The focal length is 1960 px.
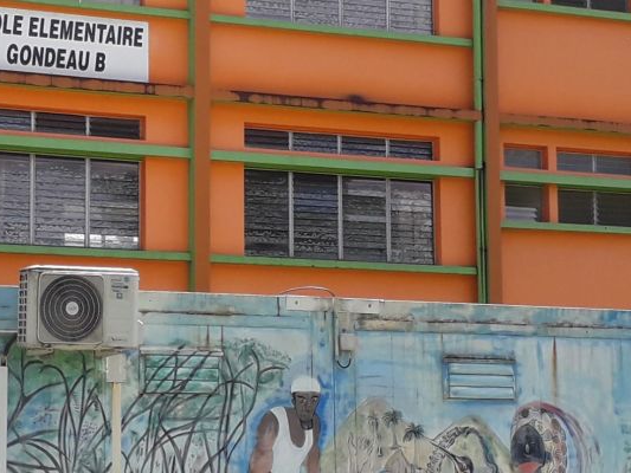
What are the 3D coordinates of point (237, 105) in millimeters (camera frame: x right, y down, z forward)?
(-702, -1173, 17591)

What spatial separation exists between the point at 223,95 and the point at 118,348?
5.76 m

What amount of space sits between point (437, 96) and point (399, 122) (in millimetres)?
492

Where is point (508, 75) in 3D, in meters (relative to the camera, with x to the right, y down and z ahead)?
(1.83, -1.54, 18.85)

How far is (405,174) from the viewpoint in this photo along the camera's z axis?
716 inches

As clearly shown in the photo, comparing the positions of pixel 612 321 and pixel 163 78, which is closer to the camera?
pixel 612 321

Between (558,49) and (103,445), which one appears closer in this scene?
(103,445)

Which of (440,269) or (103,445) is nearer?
(103,445)

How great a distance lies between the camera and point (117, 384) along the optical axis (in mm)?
11935

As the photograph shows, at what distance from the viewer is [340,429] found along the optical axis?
499 inches

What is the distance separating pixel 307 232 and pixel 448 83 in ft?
6.63

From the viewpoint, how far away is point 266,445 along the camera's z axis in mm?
12521

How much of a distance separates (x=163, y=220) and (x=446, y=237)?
282 cm

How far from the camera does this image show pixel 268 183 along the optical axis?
58.5 ft

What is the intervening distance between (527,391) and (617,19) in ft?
23.1

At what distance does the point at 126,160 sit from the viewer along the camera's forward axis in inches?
674

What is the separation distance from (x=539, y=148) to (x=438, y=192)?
1.24 meters

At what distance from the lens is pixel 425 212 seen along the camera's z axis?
18.4 metres

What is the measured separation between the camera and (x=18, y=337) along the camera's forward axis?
11.9m

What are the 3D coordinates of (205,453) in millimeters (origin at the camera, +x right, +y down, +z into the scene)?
(-695, 1369, 12350)

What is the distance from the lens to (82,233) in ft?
55.7
